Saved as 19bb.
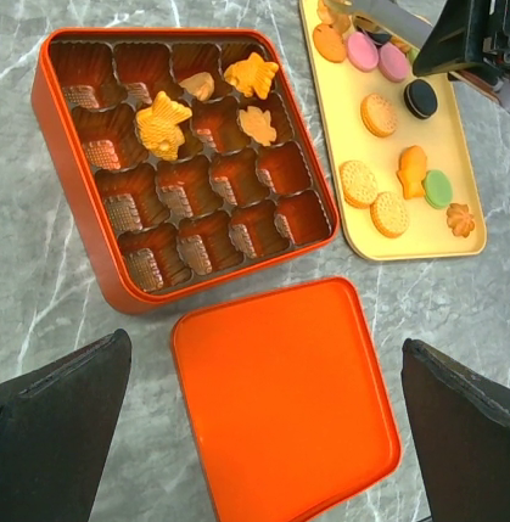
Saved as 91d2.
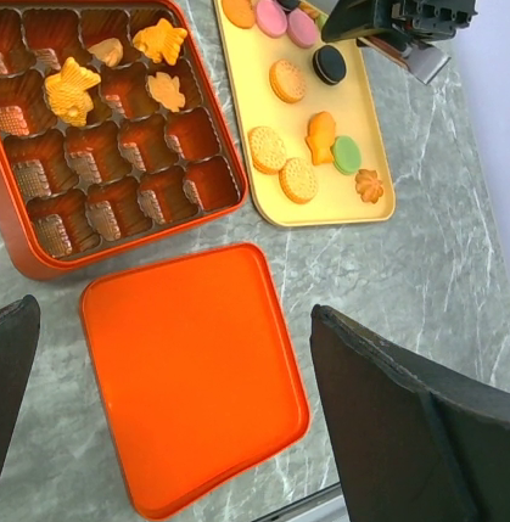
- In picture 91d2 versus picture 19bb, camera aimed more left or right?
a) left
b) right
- b)
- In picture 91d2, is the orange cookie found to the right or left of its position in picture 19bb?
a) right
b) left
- b)
